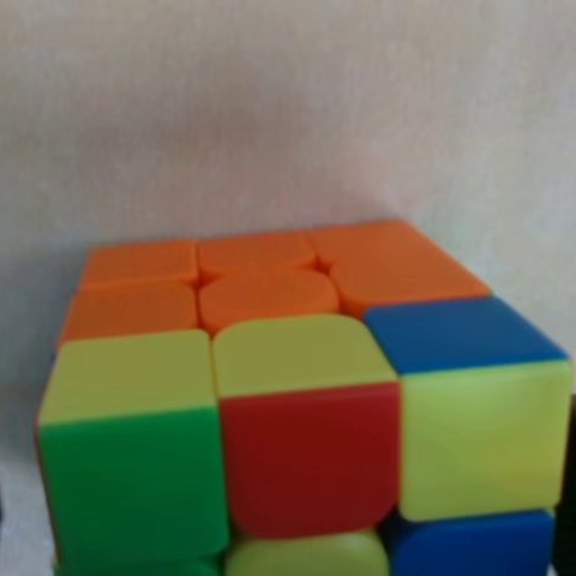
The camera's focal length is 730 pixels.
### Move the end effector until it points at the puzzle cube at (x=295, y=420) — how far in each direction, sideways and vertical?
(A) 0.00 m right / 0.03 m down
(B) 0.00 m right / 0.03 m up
(B) 0.00 m right / 0.03 m up

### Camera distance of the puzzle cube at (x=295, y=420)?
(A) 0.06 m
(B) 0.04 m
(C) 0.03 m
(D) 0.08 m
(D) 0.08 m

